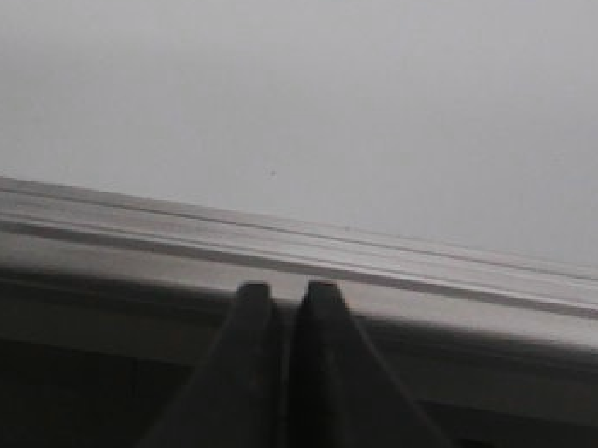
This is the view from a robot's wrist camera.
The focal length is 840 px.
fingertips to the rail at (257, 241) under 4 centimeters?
No.

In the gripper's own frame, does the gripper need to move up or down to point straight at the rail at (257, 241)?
Down.

